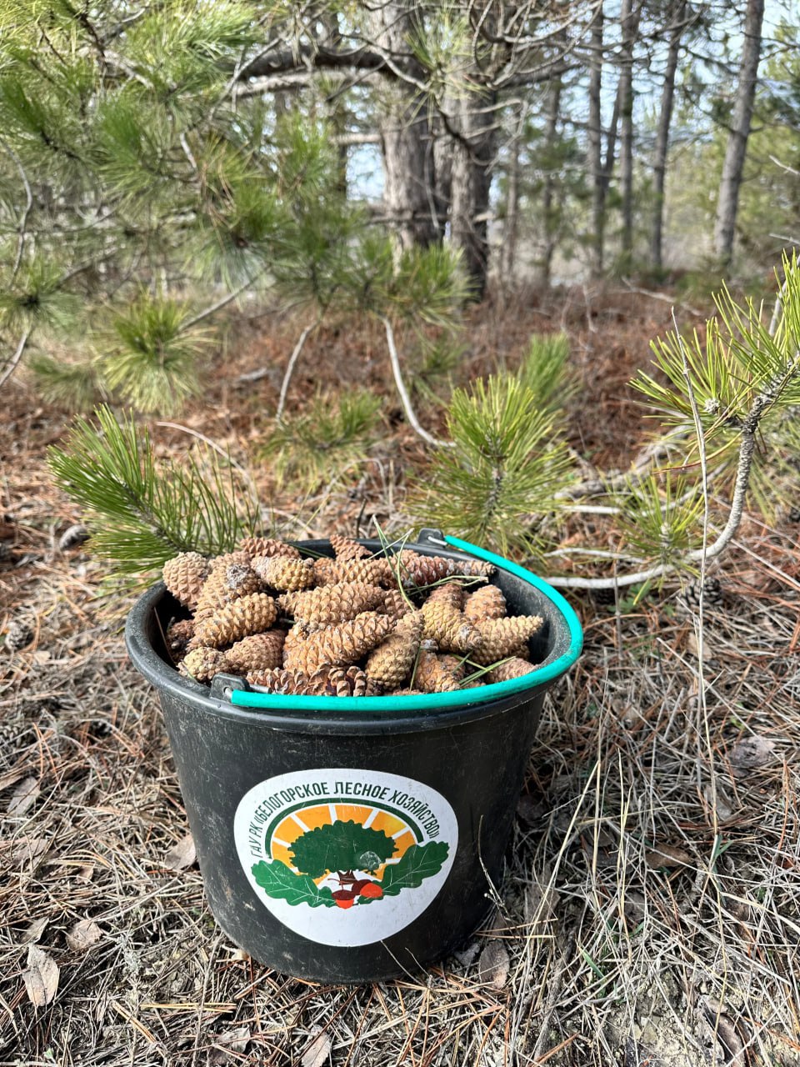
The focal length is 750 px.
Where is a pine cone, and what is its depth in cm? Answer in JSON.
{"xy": [337, 643], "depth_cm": 50.8}
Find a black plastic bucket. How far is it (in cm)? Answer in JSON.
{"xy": [353, 796], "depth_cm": 46.9}
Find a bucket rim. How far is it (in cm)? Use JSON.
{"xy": [432, 700], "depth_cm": 43.3}
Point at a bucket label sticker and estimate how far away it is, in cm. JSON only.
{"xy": [345, 850], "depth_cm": 48.2}
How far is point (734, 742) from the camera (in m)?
0.67
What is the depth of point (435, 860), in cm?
50.6
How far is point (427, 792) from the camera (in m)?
0.48
